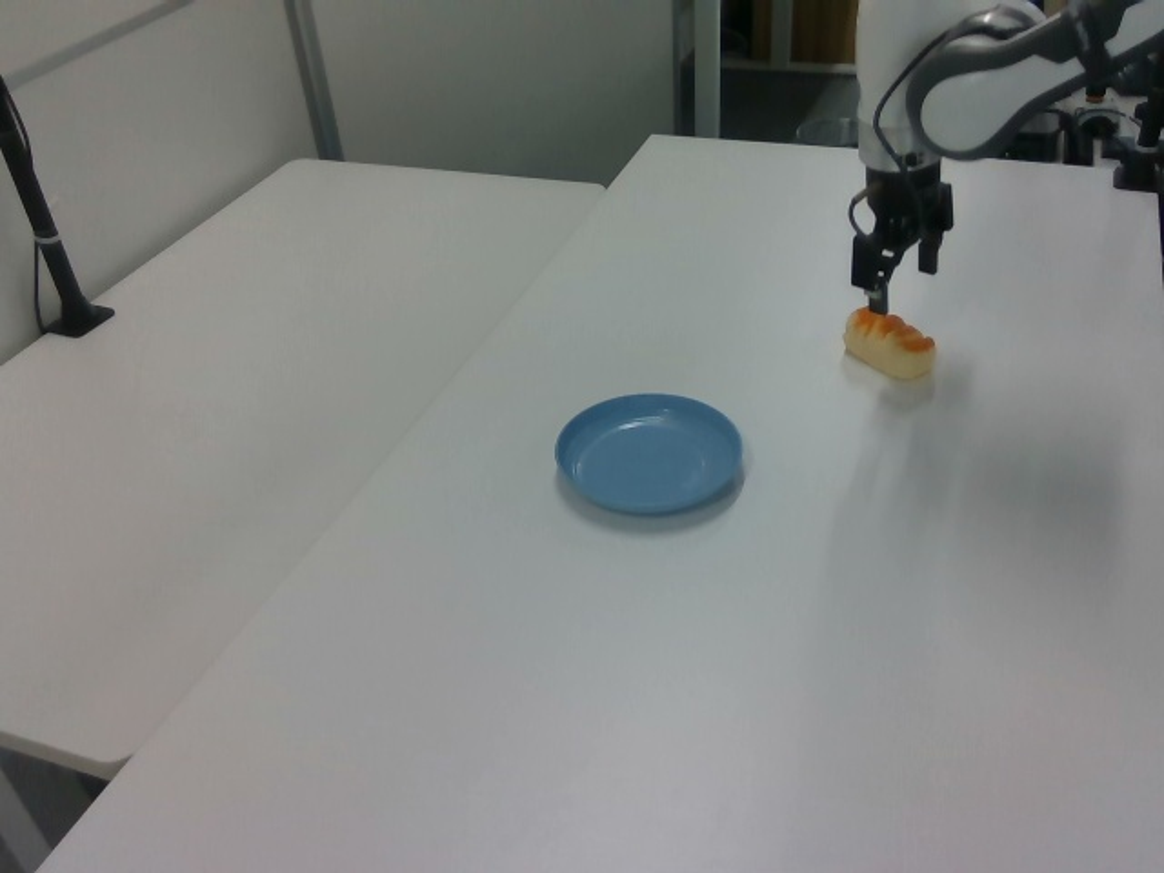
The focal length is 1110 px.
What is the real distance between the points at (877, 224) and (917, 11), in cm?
22.8
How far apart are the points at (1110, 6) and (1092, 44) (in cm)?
3.0
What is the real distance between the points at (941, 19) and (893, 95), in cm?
7.9
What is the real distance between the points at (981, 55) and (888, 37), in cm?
11.8
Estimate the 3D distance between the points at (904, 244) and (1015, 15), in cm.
25.7
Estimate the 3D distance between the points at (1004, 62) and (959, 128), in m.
0.063
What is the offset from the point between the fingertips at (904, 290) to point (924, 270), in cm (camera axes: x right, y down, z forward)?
2.8, -2.5, 1.9
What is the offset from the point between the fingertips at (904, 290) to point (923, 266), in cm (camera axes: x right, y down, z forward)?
2.6, -2.9, 1.8
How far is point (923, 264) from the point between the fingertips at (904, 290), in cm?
4.4
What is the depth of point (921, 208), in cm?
114.2
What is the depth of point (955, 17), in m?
1.013
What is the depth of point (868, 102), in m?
1.089
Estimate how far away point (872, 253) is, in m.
1.154
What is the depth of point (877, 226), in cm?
117.1
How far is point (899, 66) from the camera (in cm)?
104.1
